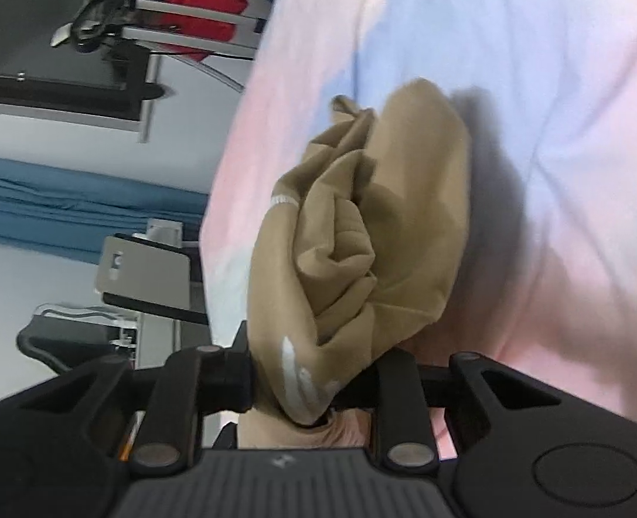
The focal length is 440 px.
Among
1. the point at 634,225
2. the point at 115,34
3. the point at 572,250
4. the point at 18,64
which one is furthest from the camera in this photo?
the point at 18,64

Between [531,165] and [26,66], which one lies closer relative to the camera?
[531,165]

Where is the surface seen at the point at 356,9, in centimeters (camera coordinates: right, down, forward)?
(3.5, -20.4, 31.6)

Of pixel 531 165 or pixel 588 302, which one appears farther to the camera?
pixel 531 165

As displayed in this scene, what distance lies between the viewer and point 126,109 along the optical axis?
5.822 feet

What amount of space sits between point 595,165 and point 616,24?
5.7cm

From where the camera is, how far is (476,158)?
0.194m

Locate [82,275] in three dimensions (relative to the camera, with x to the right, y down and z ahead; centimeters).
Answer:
(-120.8, 10.2, 200.9)

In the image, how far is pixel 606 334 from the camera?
12.4 centimetres

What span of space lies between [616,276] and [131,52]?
1.979 m

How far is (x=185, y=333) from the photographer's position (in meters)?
1.608

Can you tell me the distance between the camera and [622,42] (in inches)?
4.60

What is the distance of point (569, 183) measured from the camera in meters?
0.145

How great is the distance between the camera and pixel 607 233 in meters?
0.128

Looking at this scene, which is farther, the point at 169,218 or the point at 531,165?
the point at 169,218

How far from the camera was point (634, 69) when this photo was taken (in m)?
0.114

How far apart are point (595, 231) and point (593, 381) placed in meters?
0.053

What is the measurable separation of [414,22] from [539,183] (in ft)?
0.495

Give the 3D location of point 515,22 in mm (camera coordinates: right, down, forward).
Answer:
(96, -109, 168)

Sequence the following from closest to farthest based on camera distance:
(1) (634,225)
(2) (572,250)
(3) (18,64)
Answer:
(1) (634,225), (2) (572,250), (3) (18,64)

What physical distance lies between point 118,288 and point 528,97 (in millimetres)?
1479

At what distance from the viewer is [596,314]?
0.425 ft

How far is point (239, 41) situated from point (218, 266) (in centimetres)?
90.0
